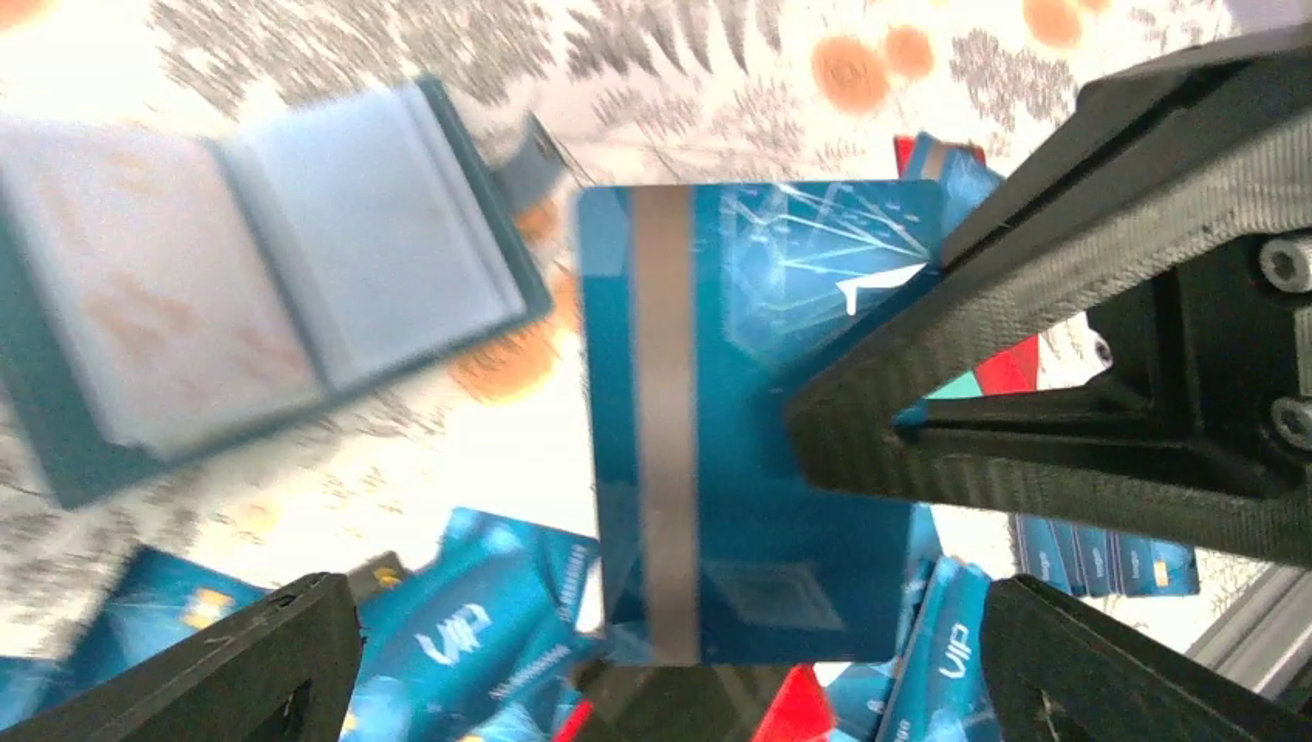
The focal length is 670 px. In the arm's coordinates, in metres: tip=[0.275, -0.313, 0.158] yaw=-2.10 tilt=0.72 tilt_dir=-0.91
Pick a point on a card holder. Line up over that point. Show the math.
Card holder: at (252, 271)
Where the gripper would land: (632, 595)
Offset right in the image: about -0.098 m
Offset up in the image: about 0.092 m
Image right, in the arm's axes = (cos(yaw), sin(yaw)) = (cos(-2.10), sin(-2.10)) = (-0.505, -0.863)
Image up, in the arm's axes = (-sin(yaw), cos(yaw)) = (0.863, -0.505)
Move = offset right * image right + offset up * image up = -0.098 * (-0.505, -0.863) + 0.092 * (0.863, -0.505) = (0.129, 0.038) m
Goal = tip + move = (0.275, -0.313) + (0.129, 0.038) = (0.404, -0.275) m
Distance to move = sqrt(0.129^2 + 0.038^2) = 0.134 m
Lined up before the move (within 0.02 m)? 0.134 >= 0.02, so no
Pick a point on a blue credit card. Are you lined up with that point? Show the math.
Blue credit card: at (941, 710)
Where the gripper would land: (632, 595)
Offset right in the image: about 0.158 m
Offset up in the image: about -0.063 m
Image right, in the arm's axes = (cos(yaw), sin(yaw)) = (cos(-2.10), sin(-2.10)) = (-0.505, -0.863)
Image up, in the arm's axes = (-sin(yaw), cos(yaw)) = (0.863, -0.505)
Move = offset right * image right + offset up * image up = 0.158 * (-0.505, -0.863) + (-0.063) * (0.863, -0.505) = (-0.134, -0.105) m
Goal = tip + move = (0.275, -0.313) + (-0.134, -0.105) = (0.141, -0.418) m
Distance to move = sqrt((-0.134)^2 + (-0.105)^2) = 0.170 m
Lined up (within 0.02 m)? 0.170 >= 0.02, so no
